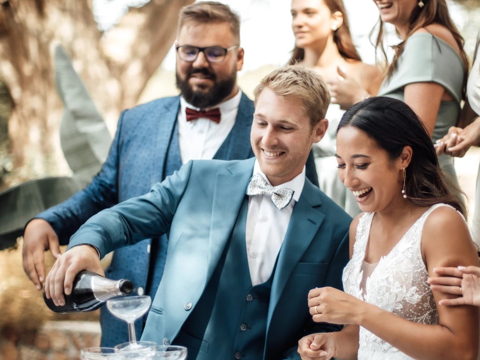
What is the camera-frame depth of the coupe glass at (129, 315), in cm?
167.3
